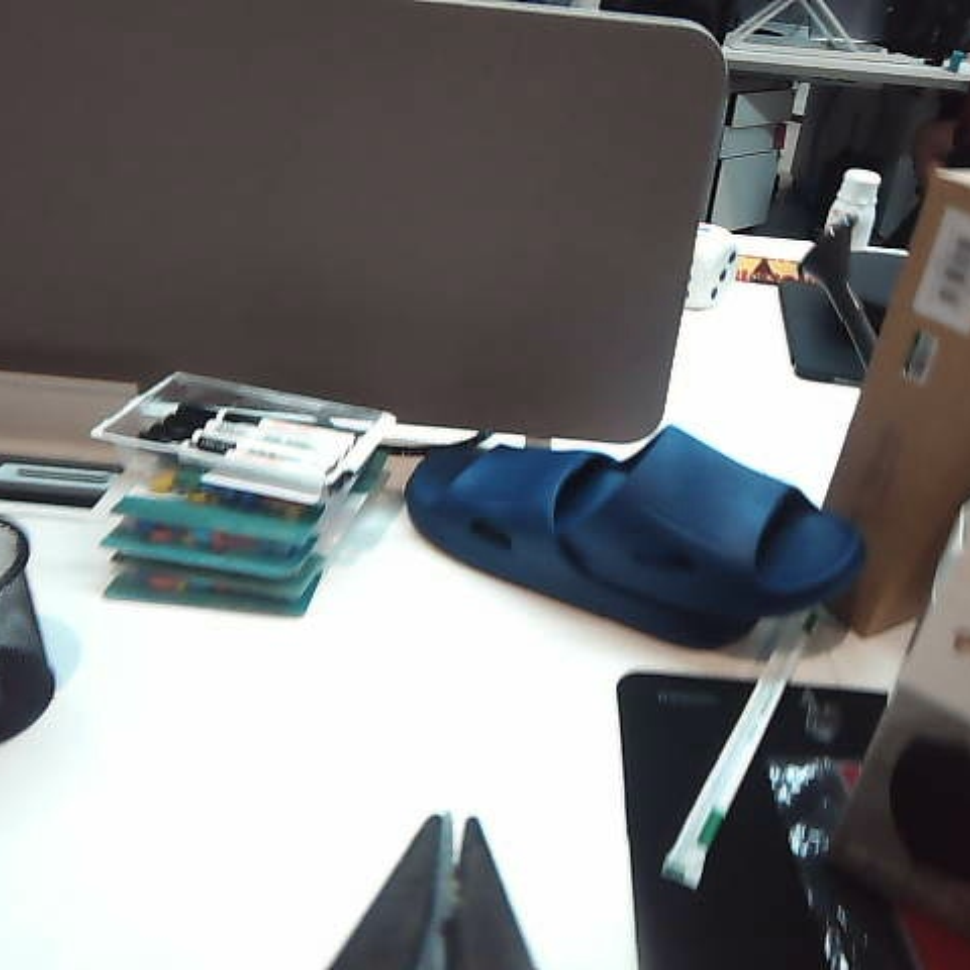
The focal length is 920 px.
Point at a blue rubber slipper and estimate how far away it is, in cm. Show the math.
Pixel: (673, 540)
Edge pixels: (601, 612), (671, 427)
Size in the image = √((671 − 601)² + (612 − 427)²) = 198 px
Actual size ≈ 13.0 cm
Distance from the camera = focal length × actual size / size in the image = 920 × 13.0 / 198 = 60.4 cm
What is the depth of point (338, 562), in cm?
64.1
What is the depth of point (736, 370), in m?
0.982
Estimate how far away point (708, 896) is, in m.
0.439
